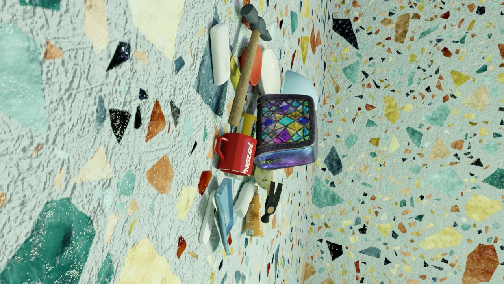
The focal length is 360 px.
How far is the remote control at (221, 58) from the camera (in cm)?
84.7
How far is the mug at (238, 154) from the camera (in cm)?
93.6
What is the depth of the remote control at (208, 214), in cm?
91.0
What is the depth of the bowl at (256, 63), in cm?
104.2
